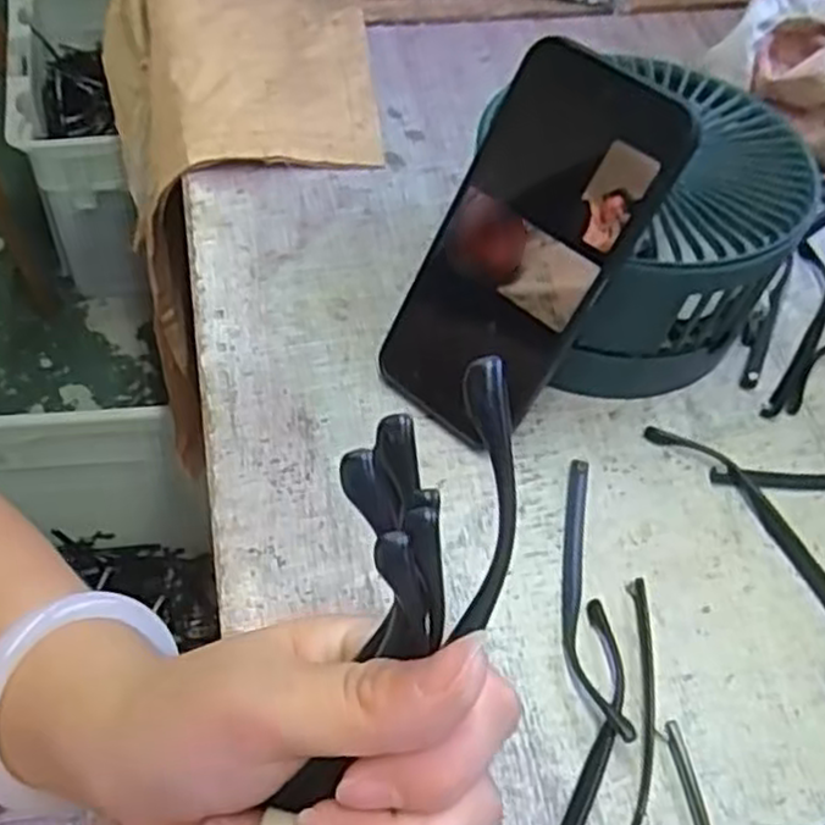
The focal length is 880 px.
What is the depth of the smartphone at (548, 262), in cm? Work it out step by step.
Opposite edges: (629, 73), (424, 415)
Actual size parallel to the image plane ≈ 17.7 cm
Size in pixels = √((629 - 424)² + (415 - 73)²) = 399 px
Distance = focal length × actual size / size in pixels = 880 × 17.7 / 399 = 39.0 cm
